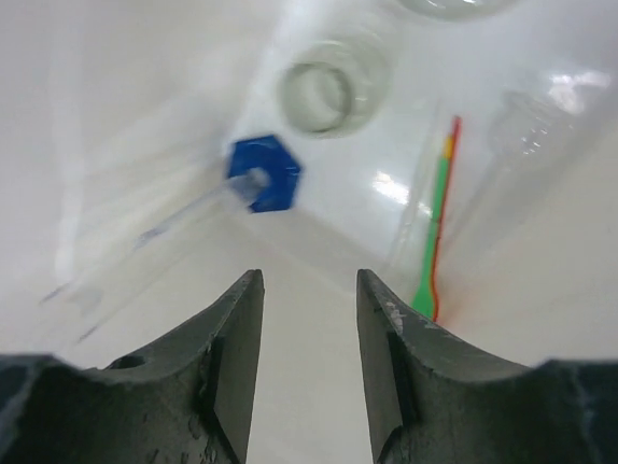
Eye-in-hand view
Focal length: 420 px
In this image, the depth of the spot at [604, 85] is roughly 8.3 inches.
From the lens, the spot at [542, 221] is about 9.8 inches away.
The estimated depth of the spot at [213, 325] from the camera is 3.7 inches.
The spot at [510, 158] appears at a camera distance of 9.4 inches.
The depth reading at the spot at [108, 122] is 6.5 inches.
